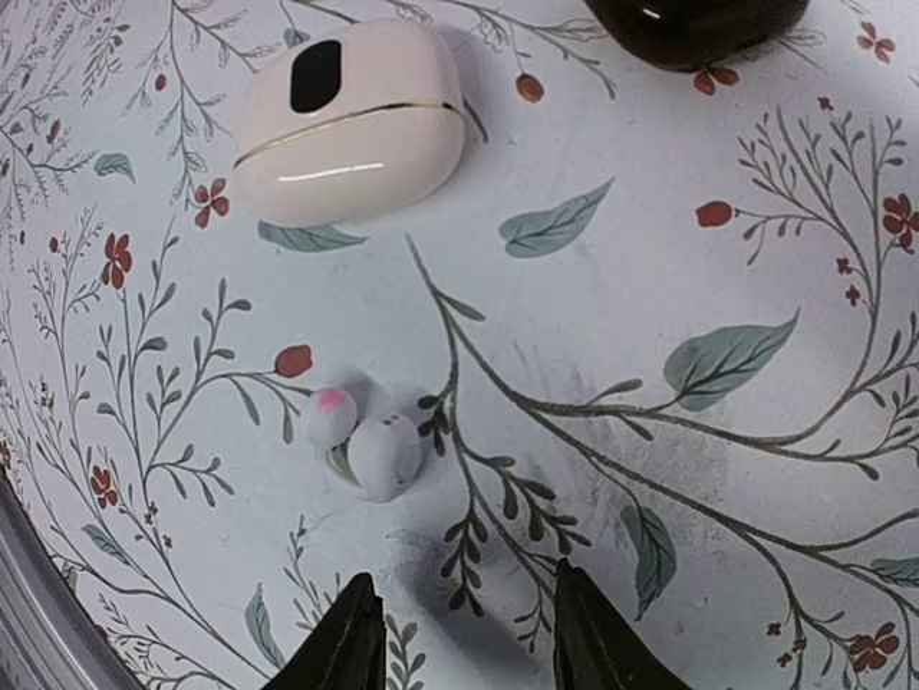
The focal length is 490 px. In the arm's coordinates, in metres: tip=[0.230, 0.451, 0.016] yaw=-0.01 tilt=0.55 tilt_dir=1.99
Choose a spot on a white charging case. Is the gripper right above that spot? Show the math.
White charging case: pixel (352, 128)
Spot straight below the gripper: (475, 580)
Gap right in the picture ≈ -0.016 m
Gap up in the picture ≈ 0.093 m
Picture right, in the arm's axes = (cos(yaw), sin(yaw)) = (cos(-0.01), sin(-0.01)) = (1.000, -0.010)
Picture up, in the arm's axes = (-sin(yaw), cos(yaw)) = (0.010, 1.000)
Move = gap right · picture right + gap up · picture up = -0.016 · (1.000, -0.010) + 0.093 · (0.010, 1.000) = (-0.015, 0.093) m
New position = tip + move = (0.230, 0.451) + (-0.015, 0.093) = (0.215, 0.544) m
Length of the move = √((-0.015)² + 0.093²) = 0.094 m
Lined up (within 0.02 m)? 0.094 ≥ 0.02, so no
